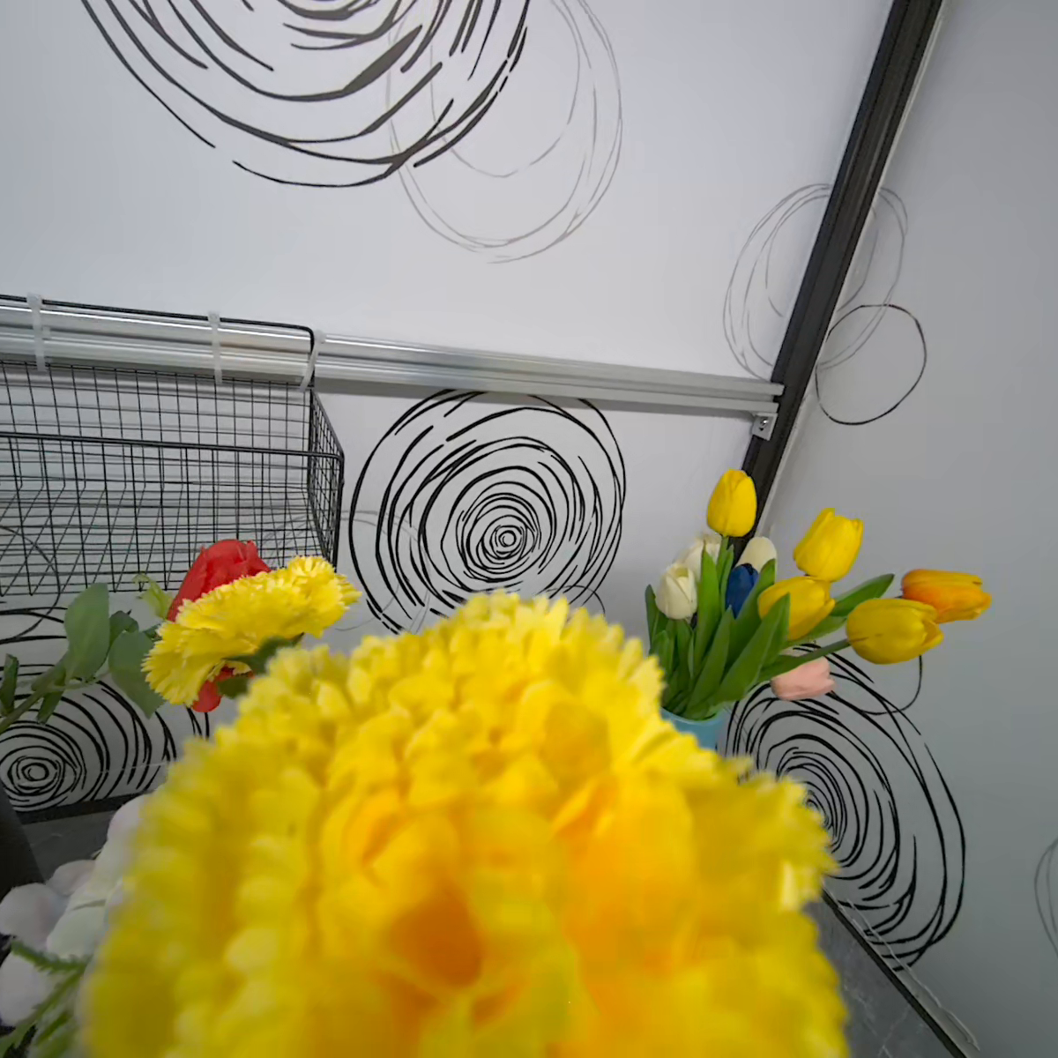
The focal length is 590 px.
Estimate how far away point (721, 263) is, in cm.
61.0
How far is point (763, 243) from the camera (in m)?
0.620
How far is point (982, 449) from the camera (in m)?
0.522
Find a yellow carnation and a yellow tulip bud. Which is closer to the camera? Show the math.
Yellow carnation: pixel (283, 604), depth ~ 20.8 cm
Yellow tulip bud: pixel (894, 633), depth ~ 31.3 cm
Compare the depths: 20.8 < 31.3
Closer: yellow carnation
